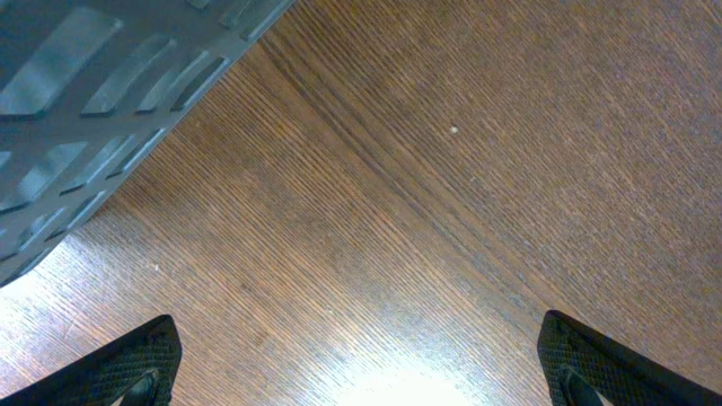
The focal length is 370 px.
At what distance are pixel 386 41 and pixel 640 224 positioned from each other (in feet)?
0.538

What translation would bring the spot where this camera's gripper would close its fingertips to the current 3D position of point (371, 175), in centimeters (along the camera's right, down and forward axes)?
(0.6, -4.9, 9.5)

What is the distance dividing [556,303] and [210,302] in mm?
193

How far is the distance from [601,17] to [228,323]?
0.818ft

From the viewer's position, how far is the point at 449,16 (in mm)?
175

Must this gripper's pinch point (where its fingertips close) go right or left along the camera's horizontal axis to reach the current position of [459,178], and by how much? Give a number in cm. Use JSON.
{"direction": "right", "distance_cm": 5.2}

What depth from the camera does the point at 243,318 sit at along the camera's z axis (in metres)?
0.206

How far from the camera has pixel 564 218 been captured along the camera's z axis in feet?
0.632

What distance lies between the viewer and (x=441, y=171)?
0.621ft

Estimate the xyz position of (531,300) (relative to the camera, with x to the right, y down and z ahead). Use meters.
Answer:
(0.094, 0.053, 0.202)

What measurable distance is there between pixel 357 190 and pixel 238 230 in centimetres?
6.7

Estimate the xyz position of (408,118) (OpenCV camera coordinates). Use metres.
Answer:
(0.024, -0.043, 0.184)

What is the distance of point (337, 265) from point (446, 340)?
0.075 meters

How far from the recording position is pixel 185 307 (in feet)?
0.674

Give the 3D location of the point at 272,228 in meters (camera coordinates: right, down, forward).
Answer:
(-0.048, 0.013, 0.196)

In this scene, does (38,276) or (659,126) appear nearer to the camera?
(659,126)

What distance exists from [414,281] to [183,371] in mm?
145

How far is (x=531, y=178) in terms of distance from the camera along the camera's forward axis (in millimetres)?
189

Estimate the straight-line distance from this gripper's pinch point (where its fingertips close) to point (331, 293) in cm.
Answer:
11.0

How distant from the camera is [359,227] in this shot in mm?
195

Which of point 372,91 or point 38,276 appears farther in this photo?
point 38,276

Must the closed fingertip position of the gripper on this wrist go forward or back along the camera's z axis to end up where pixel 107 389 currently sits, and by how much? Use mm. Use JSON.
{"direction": "back", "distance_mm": 26}

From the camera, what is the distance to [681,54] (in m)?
0.177

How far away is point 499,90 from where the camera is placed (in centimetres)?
18.1
